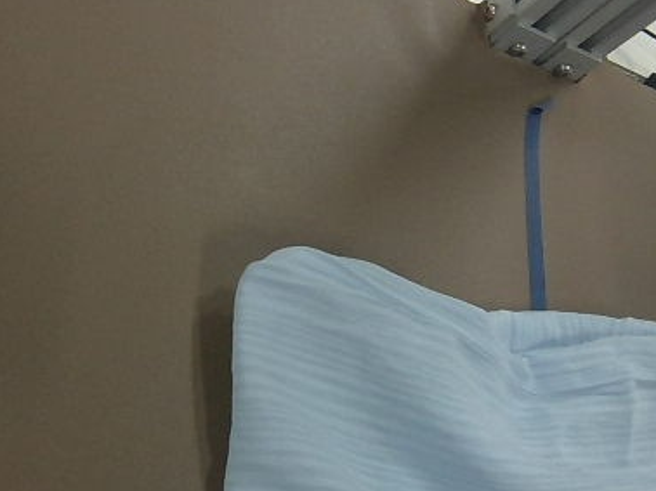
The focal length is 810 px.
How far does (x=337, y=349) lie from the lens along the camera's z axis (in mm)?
315

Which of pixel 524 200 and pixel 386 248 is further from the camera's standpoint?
pixel 524 200

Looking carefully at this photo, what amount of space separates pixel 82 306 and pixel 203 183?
7.6 cm

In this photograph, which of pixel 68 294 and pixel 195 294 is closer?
pixel 68 294

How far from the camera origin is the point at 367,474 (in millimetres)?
309

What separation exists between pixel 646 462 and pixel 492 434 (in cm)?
8.2

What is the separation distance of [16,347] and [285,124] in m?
0.157

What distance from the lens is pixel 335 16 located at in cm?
40.5

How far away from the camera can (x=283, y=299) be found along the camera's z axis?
310 mm

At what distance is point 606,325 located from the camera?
0.395m

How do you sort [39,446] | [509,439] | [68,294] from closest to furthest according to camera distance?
[39,446], [68,294], [509,439]

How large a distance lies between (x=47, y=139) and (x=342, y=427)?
0.158 m

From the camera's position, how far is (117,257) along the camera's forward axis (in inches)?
11.85

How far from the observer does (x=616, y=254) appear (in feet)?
1.446

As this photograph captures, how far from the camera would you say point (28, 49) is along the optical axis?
0.314 metres

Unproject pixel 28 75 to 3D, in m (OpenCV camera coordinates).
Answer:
(-0.118, -0.067, 0.310)

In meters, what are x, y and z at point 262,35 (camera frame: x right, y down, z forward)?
(-0.031, -0.099, 0.376)

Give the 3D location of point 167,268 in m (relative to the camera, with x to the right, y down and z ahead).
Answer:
(-0.062, 0.009, 0.310)

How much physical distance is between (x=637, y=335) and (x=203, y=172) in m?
0.223

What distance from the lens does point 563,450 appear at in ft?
1.164

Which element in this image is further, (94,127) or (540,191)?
(540,191)

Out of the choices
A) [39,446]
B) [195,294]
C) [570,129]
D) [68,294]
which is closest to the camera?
[39,446]

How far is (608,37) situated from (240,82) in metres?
0.208
